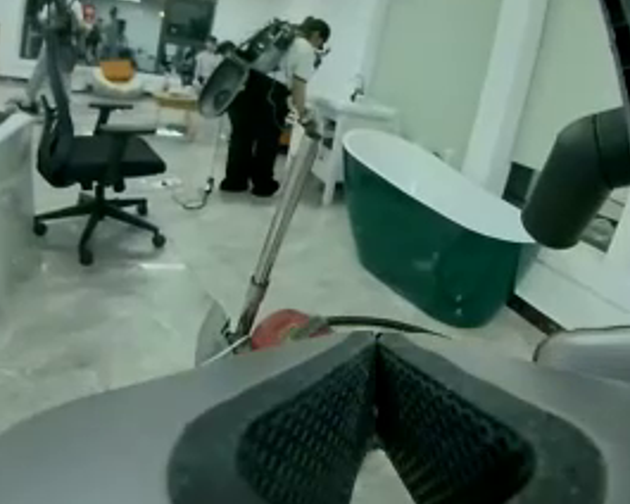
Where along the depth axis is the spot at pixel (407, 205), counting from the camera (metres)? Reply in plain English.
From the lens, the spot at pixel (407, 205) is about 1.55 meters away.

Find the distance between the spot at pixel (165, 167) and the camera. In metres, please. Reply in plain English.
Relative to the camera, the spot at pixel (165, 167) sits at a depth of 1.67 meters.

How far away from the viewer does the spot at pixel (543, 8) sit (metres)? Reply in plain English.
The camera is separated from the spot at pixel (543, 8) by 1.41 meters.

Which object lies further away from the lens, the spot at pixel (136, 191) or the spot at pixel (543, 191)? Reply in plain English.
Of the spot at pixel (136, 191) and the spot at pixel (543, 191), the one with the larger depth is the spot at pixel (136, 191).

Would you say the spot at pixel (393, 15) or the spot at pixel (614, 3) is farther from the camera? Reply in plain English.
For the spot at pixel (393, 15) versus the spot at pixel (614, 3), the deeper object is the spot at pixel (393, 15).

